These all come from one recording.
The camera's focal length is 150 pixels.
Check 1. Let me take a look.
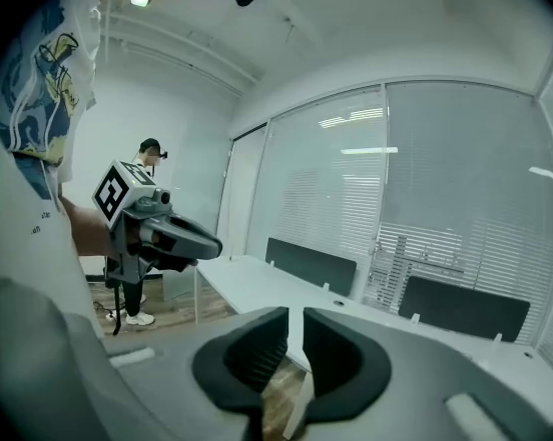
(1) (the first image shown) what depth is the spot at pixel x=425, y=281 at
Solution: 0.51 metres
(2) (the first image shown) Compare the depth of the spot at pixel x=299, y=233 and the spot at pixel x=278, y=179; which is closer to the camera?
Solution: the spot at pixel x=299, y=233
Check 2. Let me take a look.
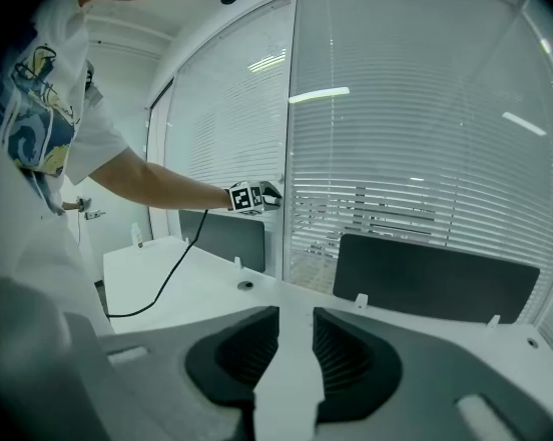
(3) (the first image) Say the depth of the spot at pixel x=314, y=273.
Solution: 0.99 metres
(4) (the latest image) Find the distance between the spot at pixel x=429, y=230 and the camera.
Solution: 0.32 metres
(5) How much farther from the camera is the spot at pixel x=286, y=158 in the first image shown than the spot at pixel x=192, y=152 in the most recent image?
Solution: 0.49 metres
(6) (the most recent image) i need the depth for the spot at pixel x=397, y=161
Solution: 0.35 metres
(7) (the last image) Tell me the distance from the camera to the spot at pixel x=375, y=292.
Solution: 0.39 metres
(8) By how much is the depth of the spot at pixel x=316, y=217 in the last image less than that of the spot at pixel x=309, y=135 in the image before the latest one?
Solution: 0.74 metres
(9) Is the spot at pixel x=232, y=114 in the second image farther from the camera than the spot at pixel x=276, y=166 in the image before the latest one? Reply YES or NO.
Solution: NO
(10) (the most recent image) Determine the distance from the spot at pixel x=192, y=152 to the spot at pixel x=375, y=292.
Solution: 1.23 metres
